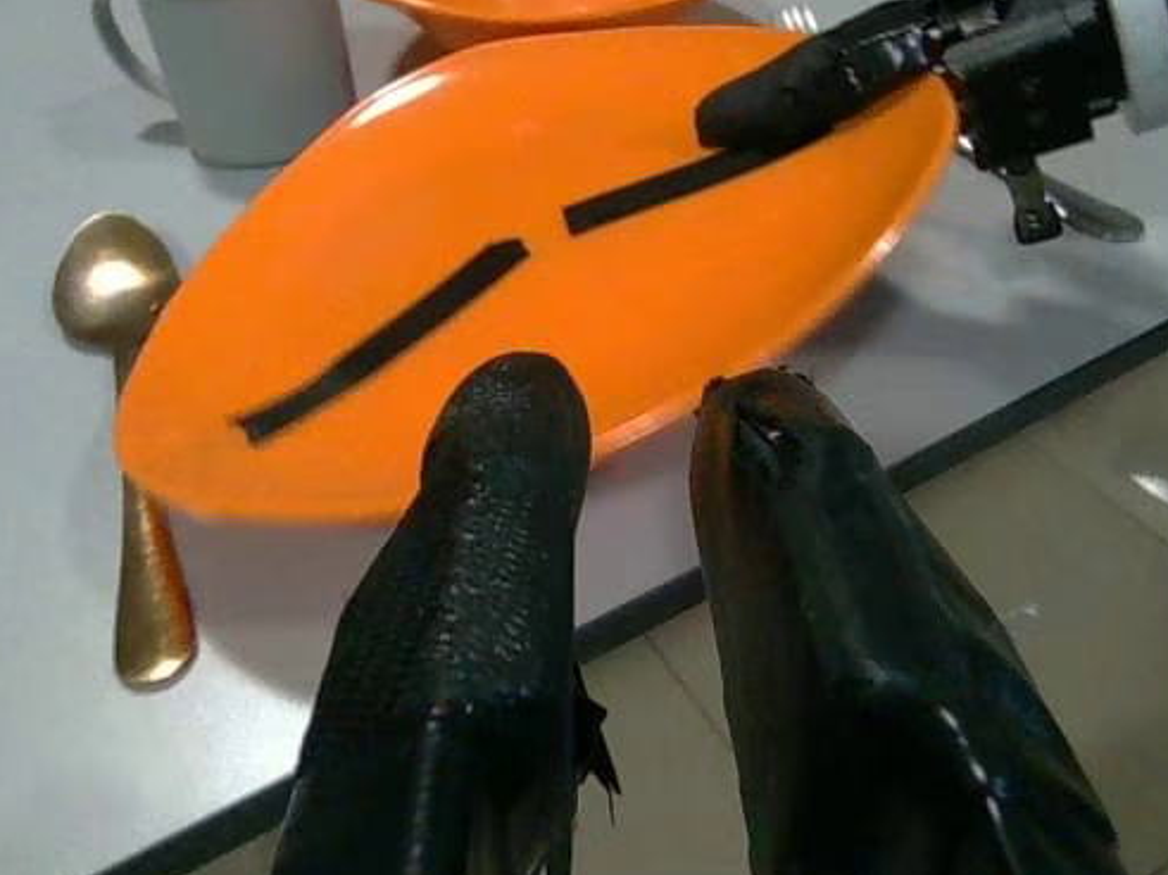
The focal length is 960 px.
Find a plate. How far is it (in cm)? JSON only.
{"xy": [450, 170], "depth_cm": 34.0}
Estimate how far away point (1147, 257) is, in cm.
31.9
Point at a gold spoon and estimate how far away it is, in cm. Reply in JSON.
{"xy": [112, 284], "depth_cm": 31.0}
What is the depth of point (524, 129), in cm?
34.7
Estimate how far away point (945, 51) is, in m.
0.244
